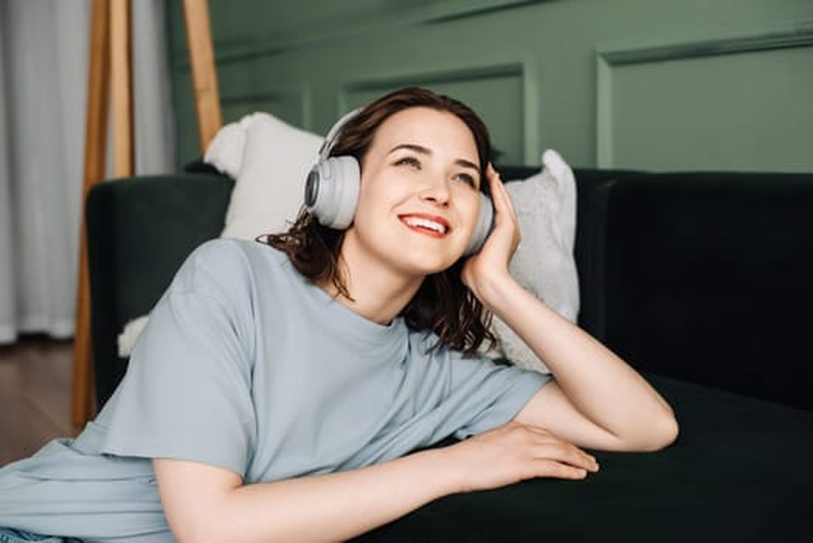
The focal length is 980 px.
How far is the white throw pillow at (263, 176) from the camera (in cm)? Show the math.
Opposite edges: (256, 112), (256, 237)
True size ≈ 28.7 cm
Size in the image = 237 − 112 = 125 px
Distance from the camera = focal length × true size ÷ size in the image = 980 × 28.7 ÷ 125 = 225.0 cm
